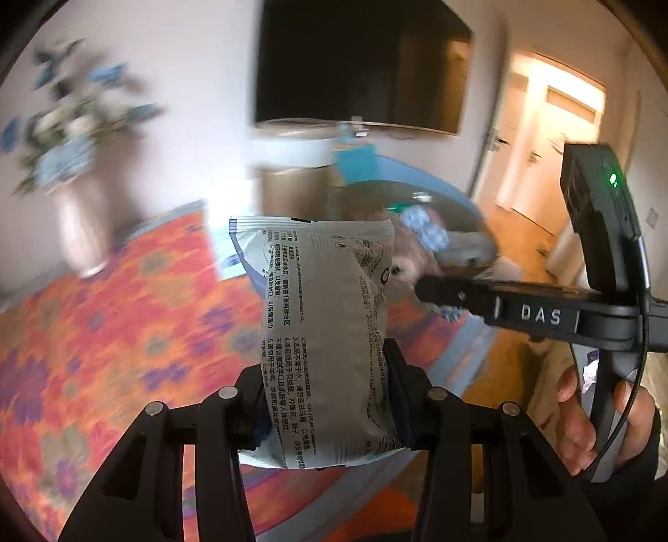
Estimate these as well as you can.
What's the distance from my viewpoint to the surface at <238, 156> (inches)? Around 19.3 in.
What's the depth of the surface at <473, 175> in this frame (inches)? The surface at <473, 175> sits about 58.2 in away.
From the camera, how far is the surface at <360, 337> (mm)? It's about 89 mm away.
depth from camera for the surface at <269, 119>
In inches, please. It's roughly 15.4 in from the lens.
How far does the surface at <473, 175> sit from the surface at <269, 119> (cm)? Looks like 160.1 cm.
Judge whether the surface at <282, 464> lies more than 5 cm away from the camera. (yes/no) Yes.
